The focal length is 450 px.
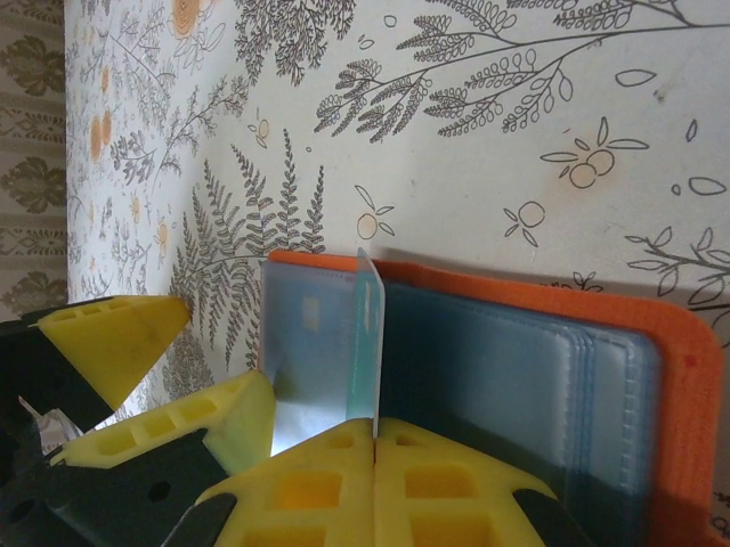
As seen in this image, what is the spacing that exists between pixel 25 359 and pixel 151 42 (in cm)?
20.0

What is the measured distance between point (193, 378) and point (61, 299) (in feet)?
1.49

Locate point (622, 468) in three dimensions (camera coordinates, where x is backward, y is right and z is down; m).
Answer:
(-0.072, 0.041, 0.032)

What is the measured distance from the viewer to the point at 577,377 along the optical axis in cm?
7.6

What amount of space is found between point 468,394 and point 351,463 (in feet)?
0.11

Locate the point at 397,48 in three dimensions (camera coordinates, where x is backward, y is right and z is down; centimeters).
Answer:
(-12.3, 0.8, -6.2)

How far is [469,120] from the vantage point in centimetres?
10.6

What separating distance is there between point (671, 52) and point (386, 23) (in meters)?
0.08

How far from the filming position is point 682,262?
0.08 meters

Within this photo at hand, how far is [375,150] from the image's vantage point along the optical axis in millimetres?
130

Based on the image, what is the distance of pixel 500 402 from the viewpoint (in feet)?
0.29

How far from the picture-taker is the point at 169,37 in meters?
0.25

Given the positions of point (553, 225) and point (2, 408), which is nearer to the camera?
point (553, 225)

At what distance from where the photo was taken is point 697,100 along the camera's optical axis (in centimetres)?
7.3

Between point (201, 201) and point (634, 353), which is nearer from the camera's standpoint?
point (634, 353)

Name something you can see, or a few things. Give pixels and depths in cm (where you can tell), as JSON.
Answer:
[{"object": "teal credit card", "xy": [367, 343]}, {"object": "open card holder", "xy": [684, 377], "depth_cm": 6.8}]

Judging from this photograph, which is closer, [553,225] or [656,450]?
[656,450]

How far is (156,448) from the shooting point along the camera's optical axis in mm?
120
